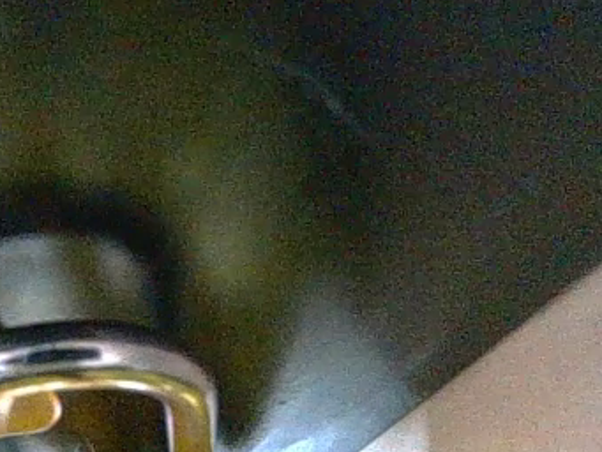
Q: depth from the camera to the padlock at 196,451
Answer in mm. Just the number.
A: 74
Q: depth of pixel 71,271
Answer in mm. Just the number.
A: 66
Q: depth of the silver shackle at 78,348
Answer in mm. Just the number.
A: 61
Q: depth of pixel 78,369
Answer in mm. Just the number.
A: 61
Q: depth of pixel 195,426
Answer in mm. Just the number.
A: 71
